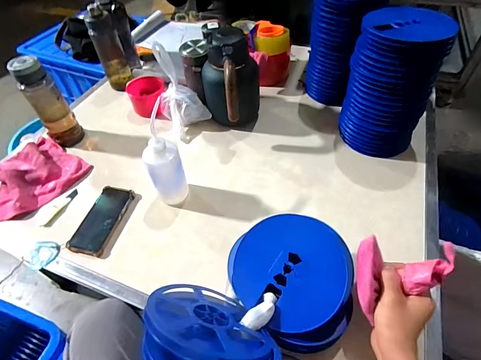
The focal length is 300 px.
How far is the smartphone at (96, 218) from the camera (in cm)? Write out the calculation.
Edge pixels: (124, 189), (81, 253)
Actual span parallel to the image plane ≈ 16.8 cm
Span in the image = sqrt((124 - 81)^2 + (253 - 189)^2) = 77 px
Distance from the camera = focal length * actual span / span in the image = 300 * 16.8 / 77 = 65.5 cm
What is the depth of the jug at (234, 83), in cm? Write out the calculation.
Edge pixels: (231, 25), (231, 127)
Actual span parallel to the image plane ≈ 25.6 cm
Span in the image = 127 - 25 = 102 px
Distance from the camera = focal length * actual span / span in the image = 300 * 25.6 / 102 = 75.3 cm
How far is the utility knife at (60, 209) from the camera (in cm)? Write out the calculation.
Edge pixels: (75, 188), (41, 227)
Actual span parallel to the image plane ≈ 11.7 cm
Span in the image = sqrt((75 - 41)^2 + (227 - 188)^2) = 52 px
Distance from the camera = focal length * actual span / span in the image = 300 * 11.7 / 52 = 67.5 cm
